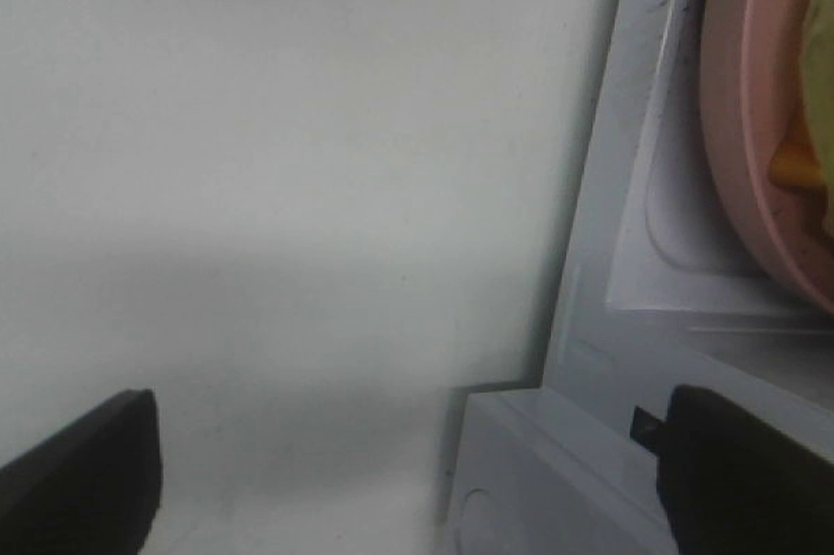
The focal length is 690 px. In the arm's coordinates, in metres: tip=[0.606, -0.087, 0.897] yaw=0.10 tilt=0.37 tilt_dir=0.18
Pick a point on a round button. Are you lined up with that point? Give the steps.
Round button: at (482, 545)
Where the gripper would land: (257, 220)
Error right in the picture ≈ 0.070 m
Error up in the picture ≈ -0.124 m
Picture right, in the arm's axes = (cos(yaw), sin(yaw)) = (cos(0.10), sin(0.10)) = (0.995, 0.100)
Picture up, in the arm's axes = (-sin(yaw), cos(yaw)) = (-0.100, 0.995)
Move = error right × picture right + error up × picture up = 0.070 × (0.995, 0.100) + (-0.124) × (-0.100, 0.995) = (0.082, -0.116) m
New position = tip + move = (0.606, -0.087) + (0.082, -0.116) = (0.688, -0.203) m
Length of the move = √(0.082² + (-0.116)²) = 0.142 m
Lined up (within 0.02 m)? 0.142 ≥ 0.02, so no
